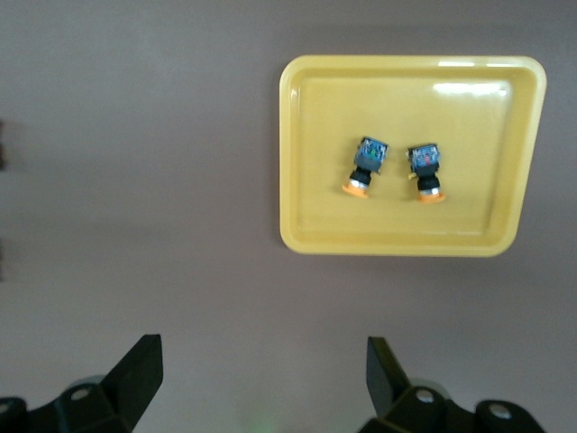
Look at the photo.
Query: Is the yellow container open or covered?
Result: It is open.
Query: Tell me the distance from the camera to the spot at <419, 100>. Use cm.
Result: 46.6 cm.
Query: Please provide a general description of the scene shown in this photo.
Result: A yellow rectangular tray with rounded corners rests on a plain grey surface, and two small items with blue, black, white and orange parts lie inside it. Two black gripper fingers are visible along the bottom edge of the view.
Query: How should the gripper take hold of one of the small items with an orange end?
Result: Gently, by its sides.
Query: Need depth of the tray at <306, 217> from the camera. Use cm.
Result: 51.9 cm.
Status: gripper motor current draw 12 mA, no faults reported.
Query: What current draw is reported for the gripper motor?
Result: The reported gripper motor current draw is 12 mA.
